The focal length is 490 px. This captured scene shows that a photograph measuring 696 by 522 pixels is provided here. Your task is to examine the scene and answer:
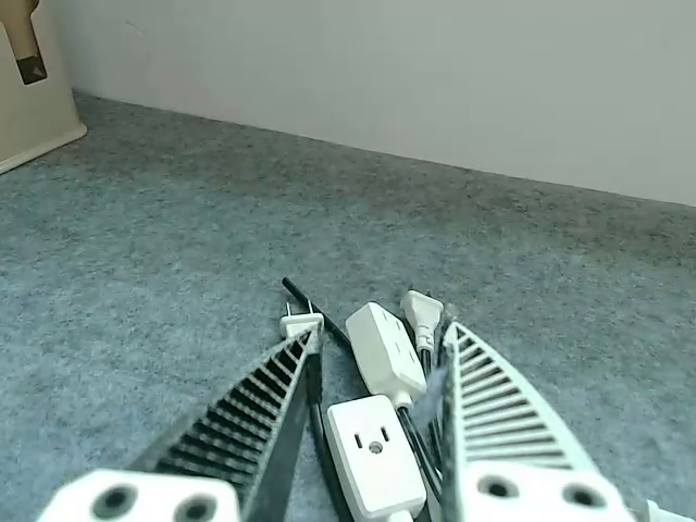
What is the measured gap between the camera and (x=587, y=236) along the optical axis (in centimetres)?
36.2

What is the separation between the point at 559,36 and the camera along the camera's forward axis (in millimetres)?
364

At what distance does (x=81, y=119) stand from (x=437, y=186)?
0.313 m

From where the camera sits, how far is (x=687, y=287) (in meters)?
0.326

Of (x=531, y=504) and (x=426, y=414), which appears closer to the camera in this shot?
(x=531, y=504)

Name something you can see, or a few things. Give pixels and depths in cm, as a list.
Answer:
- small two-prong plug [301,318]: 25.4 cm
- white outlet socket [375,450]: 19.2 cm

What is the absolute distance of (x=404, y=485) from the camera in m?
0.179

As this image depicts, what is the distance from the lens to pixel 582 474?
0.077m

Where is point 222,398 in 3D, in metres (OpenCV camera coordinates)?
(-0.025, 0.027, 0.100)

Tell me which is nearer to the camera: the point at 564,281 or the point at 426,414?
the point at 426,414

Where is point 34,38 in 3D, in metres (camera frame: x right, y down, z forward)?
(-0.227, -0.163, 0.355)

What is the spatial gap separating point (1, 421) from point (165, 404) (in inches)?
2.64

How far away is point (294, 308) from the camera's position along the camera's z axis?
0.276m

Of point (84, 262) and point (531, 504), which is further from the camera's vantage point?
point (84, 262)

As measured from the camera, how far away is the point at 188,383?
0.231 meters

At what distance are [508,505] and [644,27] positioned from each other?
390 millimetres

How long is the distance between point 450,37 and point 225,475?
1.248 feet

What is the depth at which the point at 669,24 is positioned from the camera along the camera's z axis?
13.44 inches
